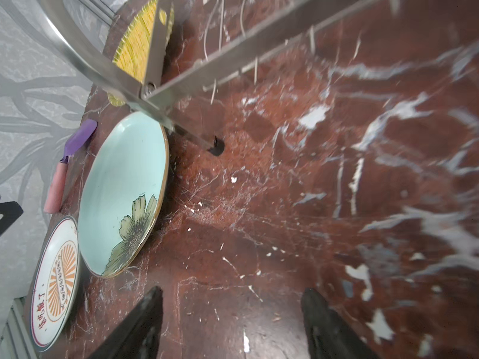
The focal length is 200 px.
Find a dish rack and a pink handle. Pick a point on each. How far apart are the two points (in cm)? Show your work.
Dish rack: at (292, 25), depth ≈ 8.3 cm
Pink handle: at (52, 206), depth ≈ 41.3 cm
Difference in the image plane ≈ 40.2 cm
Depth difference = 41.3 − 8.3 = 33.0 cm
Total distance = √(difference in the image plane² + depth difference²) = √(40.2² + 33.0²) = 52.0 cm
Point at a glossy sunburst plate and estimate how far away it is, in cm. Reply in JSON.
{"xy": [58, 268], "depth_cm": 35.0}
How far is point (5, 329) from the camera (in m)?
0.462
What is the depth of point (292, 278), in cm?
13.3
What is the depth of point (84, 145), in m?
0.435
